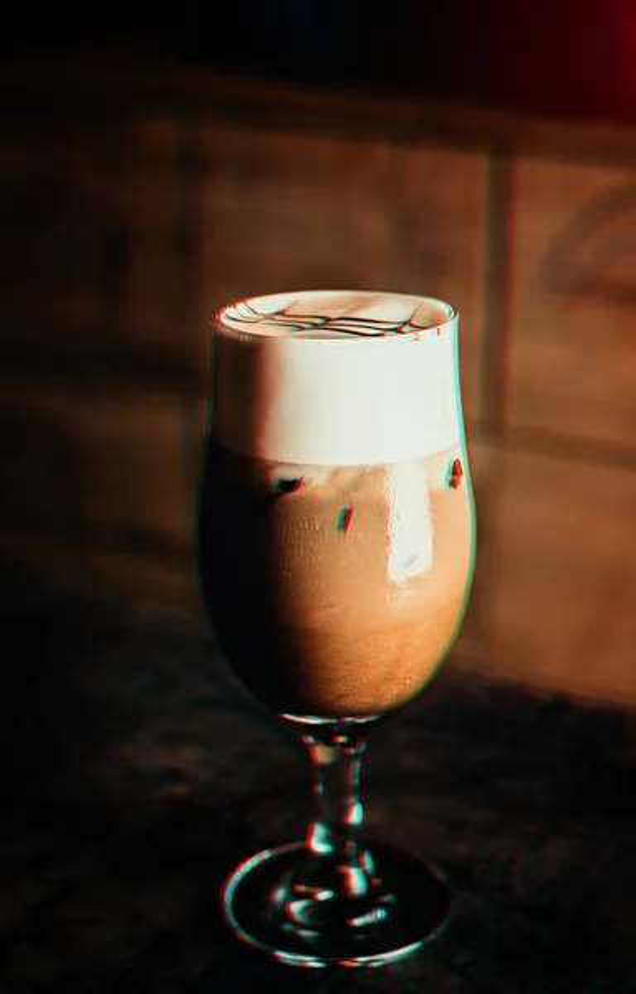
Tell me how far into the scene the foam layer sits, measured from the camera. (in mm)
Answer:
566
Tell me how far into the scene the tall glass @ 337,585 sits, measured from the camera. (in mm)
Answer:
578
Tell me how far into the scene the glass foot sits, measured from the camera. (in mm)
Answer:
595
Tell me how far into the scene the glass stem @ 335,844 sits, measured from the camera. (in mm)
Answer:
630
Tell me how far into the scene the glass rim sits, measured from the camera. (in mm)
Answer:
580
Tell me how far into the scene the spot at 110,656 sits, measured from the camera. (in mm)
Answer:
757
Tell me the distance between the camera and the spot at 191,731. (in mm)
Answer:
701
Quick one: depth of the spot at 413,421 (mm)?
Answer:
576
